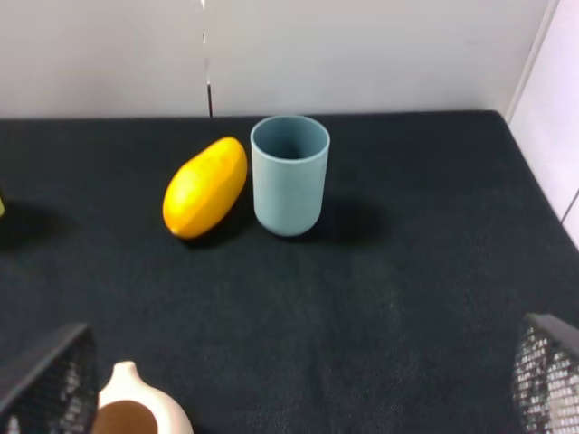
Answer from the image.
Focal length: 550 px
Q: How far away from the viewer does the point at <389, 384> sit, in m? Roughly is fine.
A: Maybe 0.44 metres.
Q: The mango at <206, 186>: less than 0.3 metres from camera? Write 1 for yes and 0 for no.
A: 0
